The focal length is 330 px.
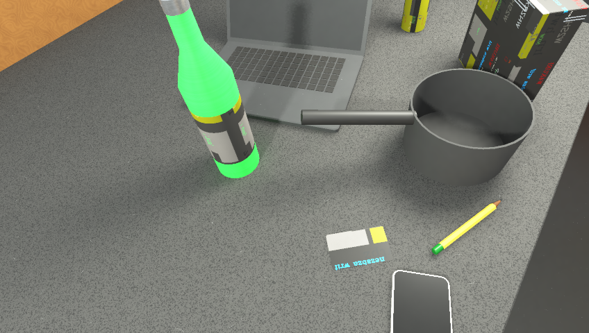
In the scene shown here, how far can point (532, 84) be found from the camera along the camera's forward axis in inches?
21.66

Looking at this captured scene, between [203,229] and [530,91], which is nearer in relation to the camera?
[203,229]

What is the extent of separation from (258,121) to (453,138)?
1.169 feet

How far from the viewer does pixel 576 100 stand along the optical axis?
59.9 cm

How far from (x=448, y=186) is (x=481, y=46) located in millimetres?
282

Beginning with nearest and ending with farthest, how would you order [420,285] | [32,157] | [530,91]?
1. [420,285]
2. [530,91]
3. [32,157]

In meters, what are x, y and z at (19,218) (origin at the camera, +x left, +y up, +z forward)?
(0.477, -0.091, 0.578)

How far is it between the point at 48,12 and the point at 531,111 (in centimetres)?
113.3

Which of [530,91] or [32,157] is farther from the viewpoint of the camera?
[32,157]

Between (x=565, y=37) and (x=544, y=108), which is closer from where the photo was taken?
(x=565, y=37)

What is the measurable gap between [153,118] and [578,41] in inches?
35.30

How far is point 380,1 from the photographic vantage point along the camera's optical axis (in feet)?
2.846

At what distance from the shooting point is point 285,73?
28.12 inches

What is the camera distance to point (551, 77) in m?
0.640

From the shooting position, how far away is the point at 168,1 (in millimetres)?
353

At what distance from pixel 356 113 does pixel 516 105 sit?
254 mm

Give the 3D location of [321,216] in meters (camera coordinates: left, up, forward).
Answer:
(-0.042, -0.078, 0.517)

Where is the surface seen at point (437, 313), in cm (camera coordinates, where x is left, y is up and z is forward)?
(-17.7, -18.3, 41.2)

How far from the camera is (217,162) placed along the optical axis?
1.826ft

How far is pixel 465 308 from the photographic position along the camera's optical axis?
419 mm

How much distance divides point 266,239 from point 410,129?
0.281 meters

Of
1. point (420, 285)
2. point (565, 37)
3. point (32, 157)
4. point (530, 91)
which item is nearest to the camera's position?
point (420, 285)

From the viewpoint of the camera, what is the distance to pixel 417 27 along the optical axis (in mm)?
753
